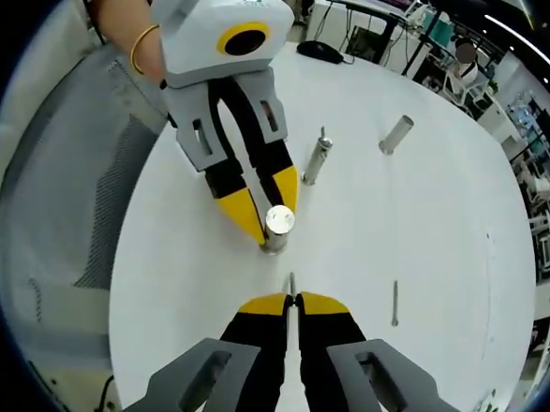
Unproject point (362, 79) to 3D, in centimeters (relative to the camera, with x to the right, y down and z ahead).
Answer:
(18.6, -28.0, 34.0)

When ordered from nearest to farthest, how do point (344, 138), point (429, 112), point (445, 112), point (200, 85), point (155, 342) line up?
point (200, 85) < point (155, 342) < point (344, 138) < point (429, 112) < point (445, 112)

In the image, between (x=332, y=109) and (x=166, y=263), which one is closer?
(x=166, y=263)

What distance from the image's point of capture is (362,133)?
0.260 meters

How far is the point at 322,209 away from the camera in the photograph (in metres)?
0.204

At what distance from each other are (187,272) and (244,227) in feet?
0.275

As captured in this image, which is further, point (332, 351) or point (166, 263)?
point (166, 263)

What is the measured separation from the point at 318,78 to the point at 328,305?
37.4cm

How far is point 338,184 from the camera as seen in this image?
0.717 feet

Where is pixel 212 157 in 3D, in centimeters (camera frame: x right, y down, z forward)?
(-4.0, -3.0, 11.9)

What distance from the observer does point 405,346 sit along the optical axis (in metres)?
0.144

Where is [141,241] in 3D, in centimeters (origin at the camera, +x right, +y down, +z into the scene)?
(-14.0, 3.6, 17.2)

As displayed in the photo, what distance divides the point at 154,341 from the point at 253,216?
0.534 ft

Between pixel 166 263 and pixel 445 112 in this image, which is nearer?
pixel 166 263

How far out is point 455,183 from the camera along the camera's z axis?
0.821ft

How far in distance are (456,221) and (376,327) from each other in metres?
0.220

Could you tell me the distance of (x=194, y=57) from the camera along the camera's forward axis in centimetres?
7.5

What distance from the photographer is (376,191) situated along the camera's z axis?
0.723 ft

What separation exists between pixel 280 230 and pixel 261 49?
11.4 centimetres

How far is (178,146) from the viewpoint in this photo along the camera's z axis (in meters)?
0.222

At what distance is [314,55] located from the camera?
34.9 centimetres

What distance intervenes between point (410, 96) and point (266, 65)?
0.442 m

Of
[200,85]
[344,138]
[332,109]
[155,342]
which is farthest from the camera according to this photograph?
[332,109]
